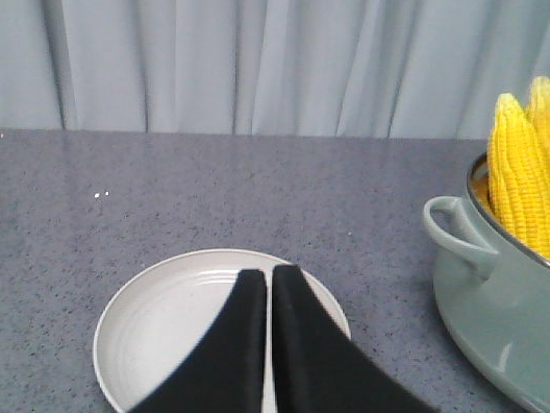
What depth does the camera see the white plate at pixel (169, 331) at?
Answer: Its depth is about 43.2 cm.
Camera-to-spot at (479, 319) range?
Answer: The spot at (479, 319) sits about 39.1 cm away.
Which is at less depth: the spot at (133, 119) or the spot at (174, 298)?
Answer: The spot at (174, 298) is in front.
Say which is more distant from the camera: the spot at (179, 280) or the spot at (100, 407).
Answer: The spot at (179, 280) is further away.
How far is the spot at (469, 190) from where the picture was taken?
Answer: About 40.7 cm from the camera.
